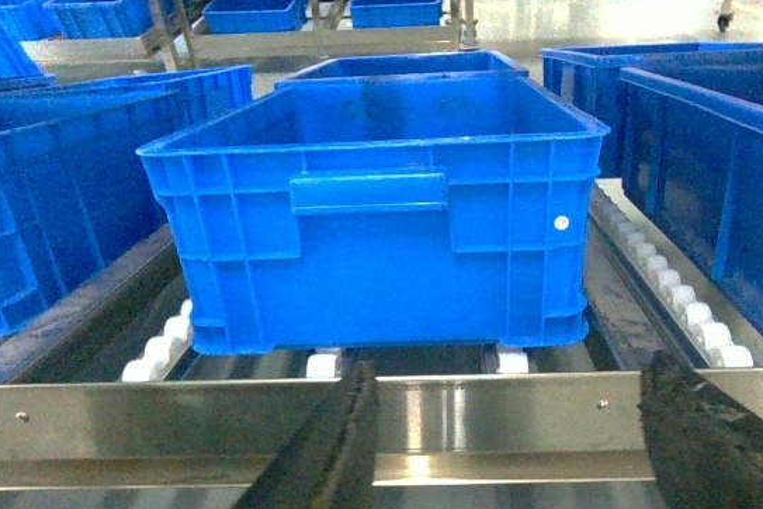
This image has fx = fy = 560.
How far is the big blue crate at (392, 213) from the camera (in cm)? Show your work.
Actual span ≈ 29.3 cm
Endpoints: (169, 219), (586, 208)
Span in pixels = √((586 - 169)² + (219 - 208)²) = 417 px
Distance from the camera = focal length · actual span / span in pixels = 560 · 29.3 / 417 = 39.3 cm
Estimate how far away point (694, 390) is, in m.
0.085
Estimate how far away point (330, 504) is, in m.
0.070
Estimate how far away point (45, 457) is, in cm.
41.7
